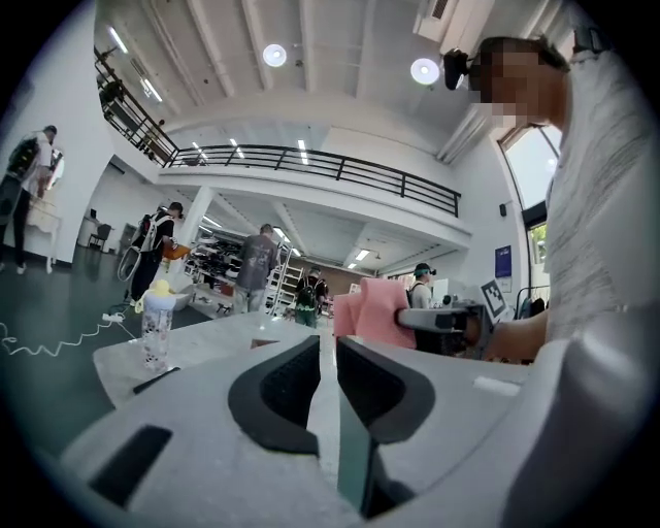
Camera distance of the spot at <423, 199>?
Answer: It's about 269 centimetres away.
Identify the one closer to the camera: the spot at <293, 212> or the spot at <400, 221>.
Answer: The spot at <400, 221> is closer.
Estimate the real-world distance between the spot at <260, 314> and the spot at <293, 212>.
Answer: Estimated: 285 centimetres.
From the camera, how far is the spot at <333, 161>?
Answer: The camera is 280 centimetres from the spot at <333, 161>.
Estimate the camera's range to the spot at <351, 209>.
Answer: The depth is 245 centimetres.
